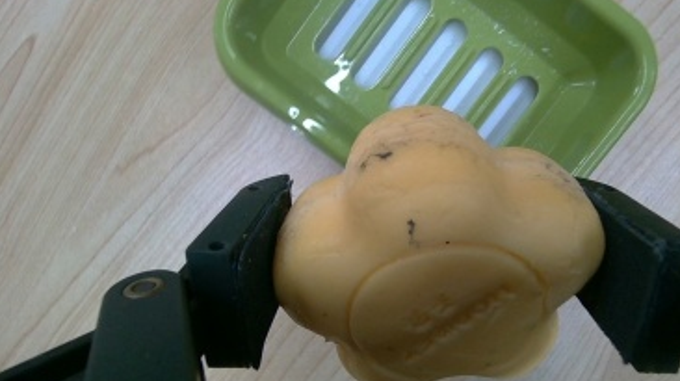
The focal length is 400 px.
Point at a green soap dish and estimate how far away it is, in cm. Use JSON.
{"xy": [517, 51], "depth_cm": 15.1}
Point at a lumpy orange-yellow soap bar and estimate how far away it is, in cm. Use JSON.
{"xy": [441, 244], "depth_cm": 6.0}
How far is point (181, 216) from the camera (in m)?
0.172
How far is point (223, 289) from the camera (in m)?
0.064
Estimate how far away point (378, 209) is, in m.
0.061
